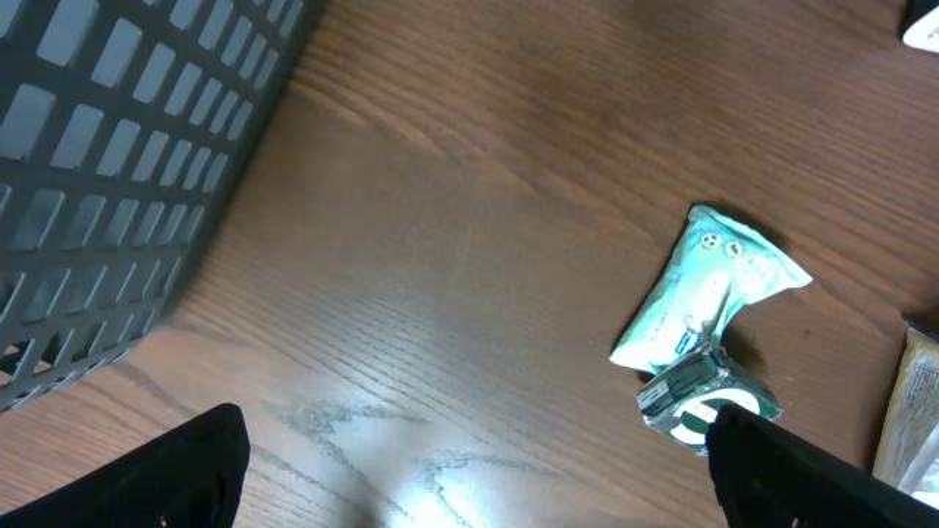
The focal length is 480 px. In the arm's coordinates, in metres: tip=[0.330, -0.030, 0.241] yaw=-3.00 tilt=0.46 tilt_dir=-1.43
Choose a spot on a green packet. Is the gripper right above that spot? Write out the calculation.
Green packet: pixel (706, 382)
Going straight down, the gripper lands at: (471, 314)
Offset right in the picture ≈ 0.145 m
Offset up in the picture ≈ -0.035 m
Picture right, in the arm's axes = (cos(yaw), sin(yaw)) = (cos(-3.00), sin(-3.00)) = (-0.990, -0.141)
Picture up, in the arm's axes = (-sin(yaw), cos(yaw)) = (0.141, -0.990)
Move = offset right × picture right + offset up × picture up = 0.145 × (-0.990, -0.141) + (-0.035) × (0.141, -0.990) = (-0.148, 0.014) m
Goal = tip + move = (0.330, -0.030) + (-0.148, 0.014) = (0.182, -0.016) m
Distance to move = √((-0.148)² + 0.014²) = 0.149 m
Lined up (within 0.02 m)? 0.149 ≥ 0.02, so no
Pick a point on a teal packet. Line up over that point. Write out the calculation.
Teal packet: pixel (728, 270)
Going straight down, the gripper lands at: (471, 314)
Offset right in the picture ≈ 0.168 m
Offset up in the picture ≈ 0.034 m
Picture right, in the arm's axes = (cos(yaw), sin(yaw)) = (cos(-3.00), sin(-3.00)) = (-0.990, -0.141)
Picture up, in the arm's axes = (-sin(yaw), cos(yaw)) = (0.141, -0.990)
Move = offset right × picture right + offset up × picture up = 0.168 × (-0.990, -0.141) + 0.034 × (0.141, -0.990) = (-0.162, -0.057) m
Goal = tip + move = (0.330, -0.030) + (-0.162, -0.057) = (0.168, -0.087) m
Distance to move = √((-0.162)² + (-0.057)²) = 0.172 m
Already lined up (within 0.02 m)? 0.172 ≥ 0.02, so no
